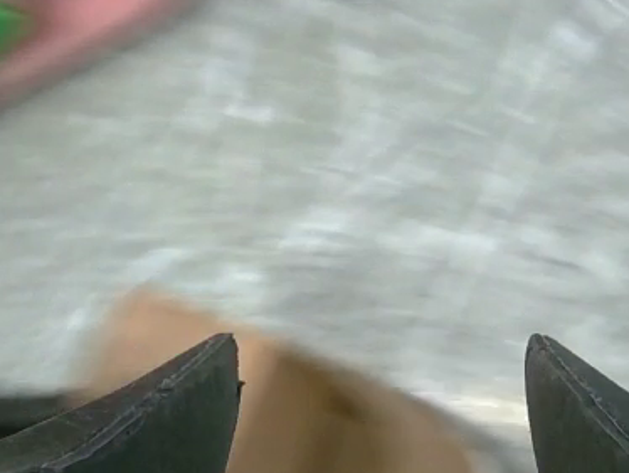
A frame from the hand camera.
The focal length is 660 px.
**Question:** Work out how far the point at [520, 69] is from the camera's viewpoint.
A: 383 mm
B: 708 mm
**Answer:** A: 383 mm

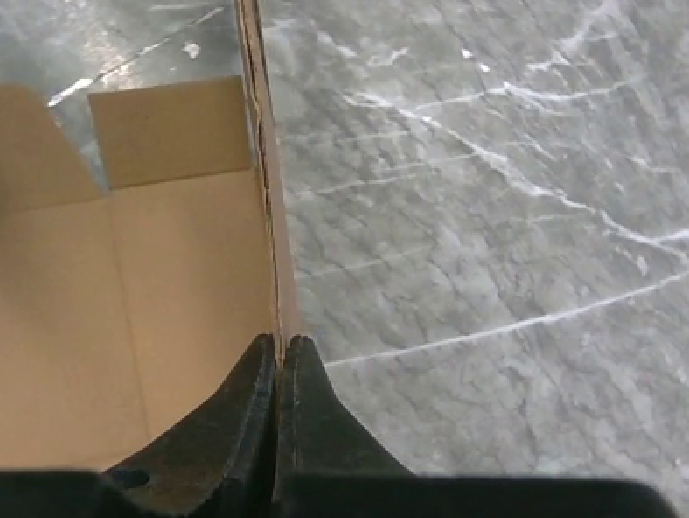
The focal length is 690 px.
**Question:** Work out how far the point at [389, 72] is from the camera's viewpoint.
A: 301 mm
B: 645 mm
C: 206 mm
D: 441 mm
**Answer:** A: 301 mm

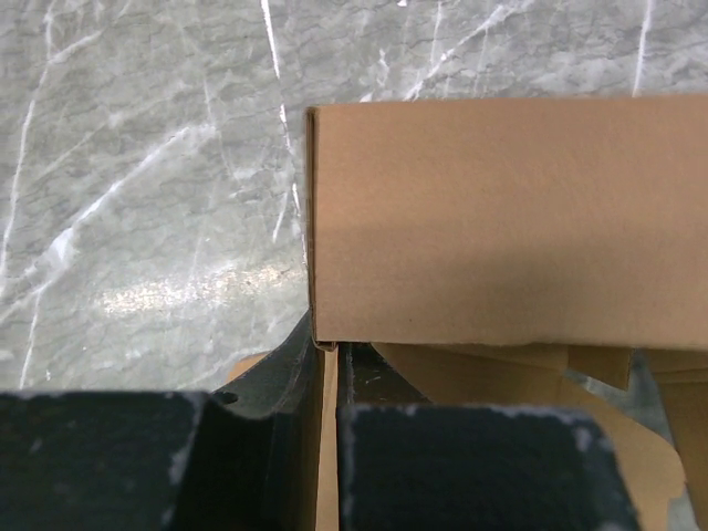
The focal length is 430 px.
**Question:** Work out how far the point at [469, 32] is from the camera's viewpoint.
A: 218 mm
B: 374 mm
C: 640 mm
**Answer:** A: 218 mm

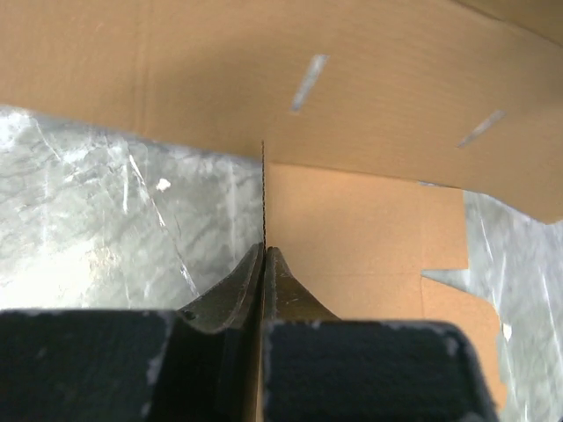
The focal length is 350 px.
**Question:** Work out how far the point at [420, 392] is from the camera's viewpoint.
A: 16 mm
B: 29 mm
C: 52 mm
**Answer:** B: 29 mm

